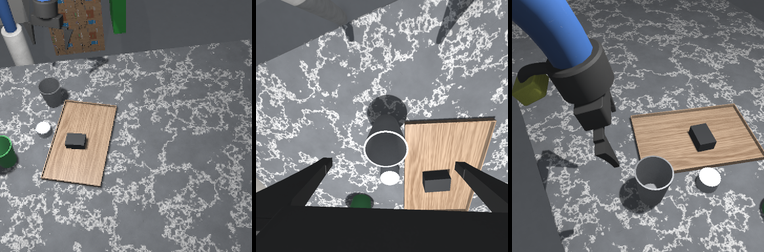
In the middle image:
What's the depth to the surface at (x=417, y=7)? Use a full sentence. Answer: The range from the camera to the surface at (x=417, y=7) is 10.0 in.
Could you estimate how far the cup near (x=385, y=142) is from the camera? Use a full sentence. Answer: The z-distance from the camera to the cup near (x=385, y=142) is 13.5 in.
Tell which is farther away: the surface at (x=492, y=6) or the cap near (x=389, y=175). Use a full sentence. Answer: Out of the surface at (x=492, y=6) and the cap near (x=389, y=175), the one further from the camera is the cap near (x=389, y=175).
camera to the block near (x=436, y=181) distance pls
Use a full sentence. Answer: The distance from the camera to the block near (x=436, y=181) is 15.3 in.
